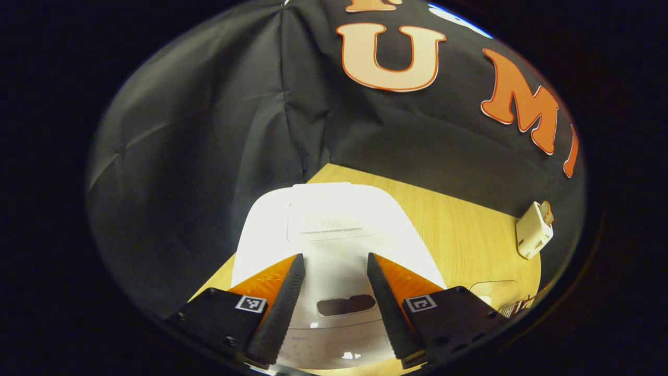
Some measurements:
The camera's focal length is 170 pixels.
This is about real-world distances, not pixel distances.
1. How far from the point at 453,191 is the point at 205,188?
around 873 mm
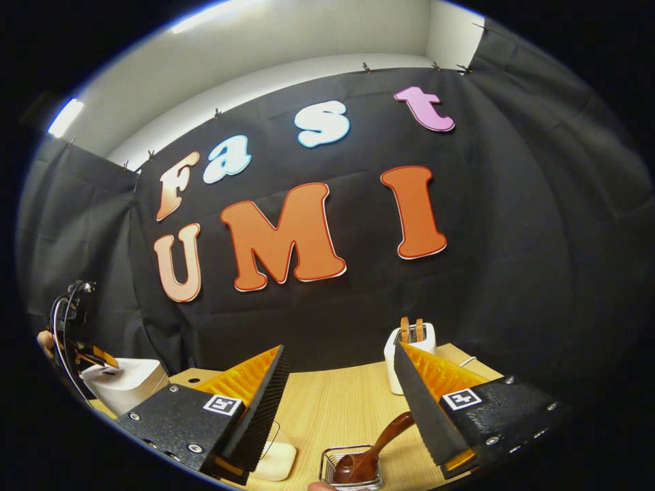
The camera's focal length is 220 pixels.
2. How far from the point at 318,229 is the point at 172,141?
around 1191 mm
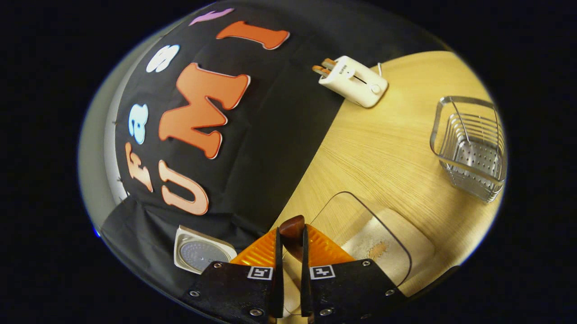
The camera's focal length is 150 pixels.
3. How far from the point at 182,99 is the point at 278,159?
around 478 mm
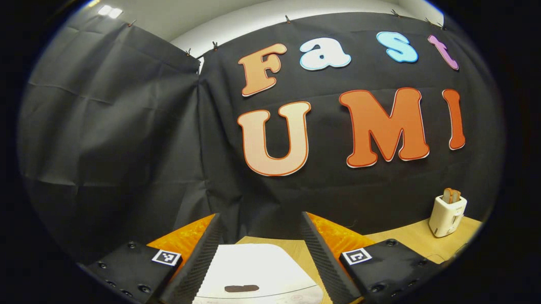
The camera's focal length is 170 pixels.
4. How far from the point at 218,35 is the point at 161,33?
around 945 mm
